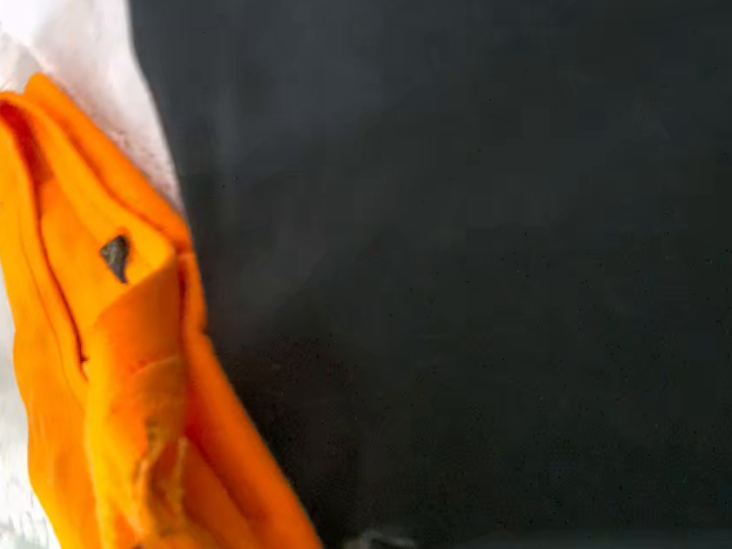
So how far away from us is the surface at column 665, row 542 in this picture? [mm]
Its depth is about 76 millimetres.

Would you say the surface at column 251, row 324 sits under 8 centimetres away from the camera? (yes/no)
no

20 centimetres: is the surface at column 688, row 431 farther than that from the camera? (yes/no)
no

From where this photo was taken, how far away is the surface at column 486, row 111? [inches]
Around 3.1 inches.

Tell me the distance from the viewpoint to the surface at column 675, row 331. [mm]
It's about 71 millimetres away.

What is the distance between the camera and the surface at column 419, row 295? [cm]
9.1 centimetres or so.

